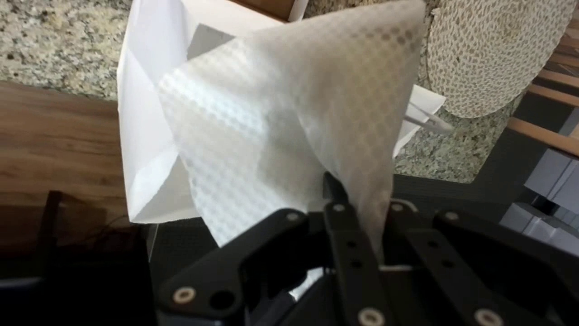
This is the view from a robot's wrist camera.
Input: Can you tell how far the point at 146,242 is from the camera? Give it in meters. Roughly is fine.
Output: 1.6 meters
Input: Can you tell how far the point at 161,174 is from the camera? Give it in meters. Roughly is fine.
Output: 0.2 meters
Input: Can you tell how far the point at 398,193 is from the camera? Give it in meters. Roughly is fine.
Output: 2.2 meters
